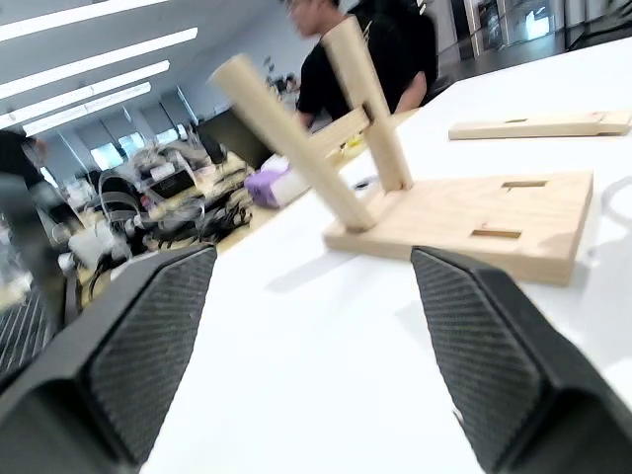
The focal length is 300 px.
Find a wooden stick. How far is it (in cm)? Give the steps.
Location: (346, 46)
Endpoints: (338, 26), (398, 190)
Size in pixels = sqrt((398 - 338)^2 + (190 - 26)^2) = 175 px
Physical size ≈ 19.7 cm
Distance = focal length * physical size / size in pixels = 300 * 19.7 / 175 = 33.8 cm
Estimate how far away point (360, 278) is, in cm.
32.2
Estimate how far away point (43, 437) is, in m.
0.042
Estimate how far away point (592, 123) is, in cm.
36.5
